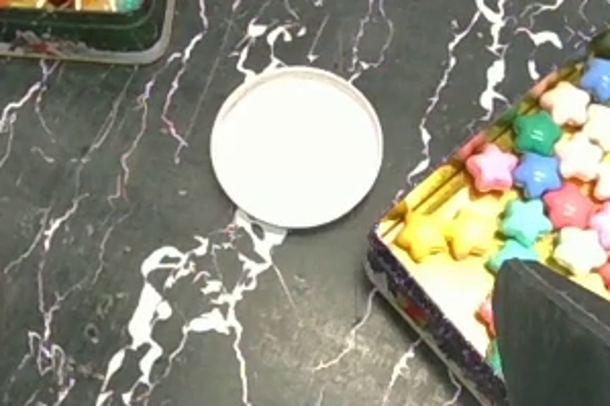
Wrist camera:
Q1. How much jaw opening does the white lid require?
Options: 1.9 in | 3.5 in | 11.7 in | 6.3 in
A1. 3.5 in

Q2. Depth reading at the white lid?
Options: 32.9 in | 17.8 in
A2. 17.8 in

